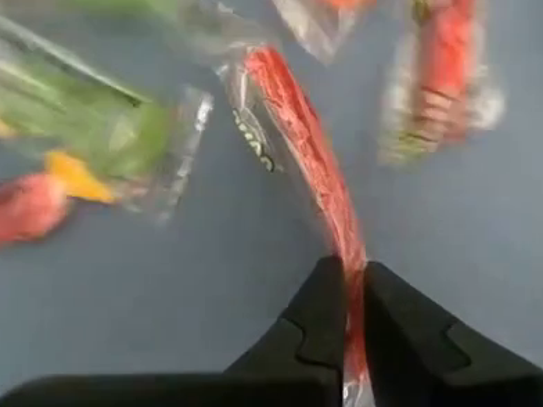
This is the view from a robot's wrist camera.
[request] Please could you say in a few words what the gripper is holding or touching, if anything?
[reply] A long red wrapped stick
[request] Is the separation between the red candy at 309,147 and the camera under 2 inches?
[reply] no
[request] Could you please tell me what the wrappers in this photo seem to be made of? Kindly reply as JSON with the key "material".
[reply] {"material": "clear plastic"}
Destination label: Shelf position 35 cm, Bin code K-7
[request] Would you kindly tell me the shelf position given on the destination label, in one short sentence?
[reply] The shelf position on the label is 35 cm.
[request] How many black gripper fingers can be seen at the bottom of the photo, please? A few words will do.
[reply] Two gripper fingers
[request] Quick one: point 148,173 nearer the lens than point 389,392?
[reply] no
